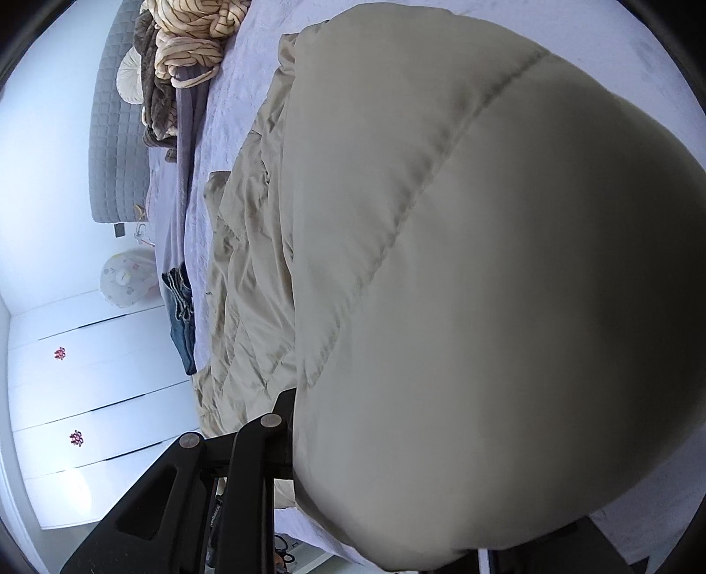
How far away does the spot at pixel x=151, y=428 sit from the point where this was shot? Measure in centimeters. 137 cm
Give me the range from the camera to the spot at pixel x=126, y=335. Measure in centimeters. 167 cm
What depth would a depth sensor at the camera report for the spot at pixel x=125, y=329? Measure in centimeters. 170 cm
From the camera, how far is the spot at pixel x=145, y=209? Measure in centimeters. 132 cm
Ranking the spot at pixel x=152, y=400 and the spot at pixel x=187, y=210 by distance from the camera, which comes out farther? the spot at pixel x=152, y=400
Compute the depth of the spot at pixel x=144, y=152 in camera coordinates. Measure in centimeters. 107 cm
